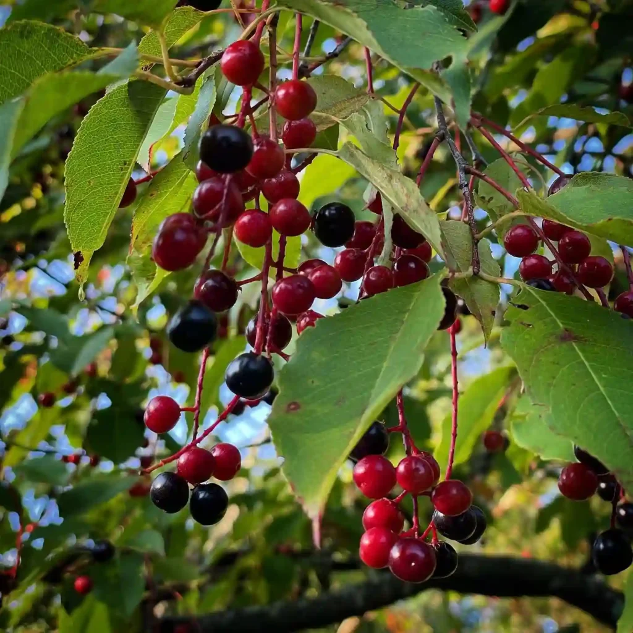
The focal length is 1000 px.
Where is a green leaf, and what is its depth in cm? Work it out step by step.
Pixel: (348, 383)
Edges: (285, 474), (437, 274)
Apparent size = √((437 - 285)² + (474 - 274)²) = 251 px
Actual size ≈ 4.2 cm
Depth = focal length · actual size / apparent size = 1000 · 4.2 / 251 = 16.7 cm
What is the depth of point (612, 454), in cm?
16.4
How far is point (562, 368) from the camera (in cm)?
17.6
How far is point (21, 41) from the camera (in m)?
0.182
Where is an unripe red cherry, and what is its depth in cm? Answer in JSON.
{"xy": [412, 560], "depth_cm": 18.8}
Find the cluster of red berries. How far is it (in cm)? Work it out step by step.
Pixel: (392, 519)
Edges: (364, 436), (450, 575)
Apparent size = √((450 - 364)² + (575 - 436)²) = 163 px
Actual size ≈ 3.2 cm
Depth = focal length · actual size / apparent size = 1000 · 3.2 / 163 = 19.6 cm
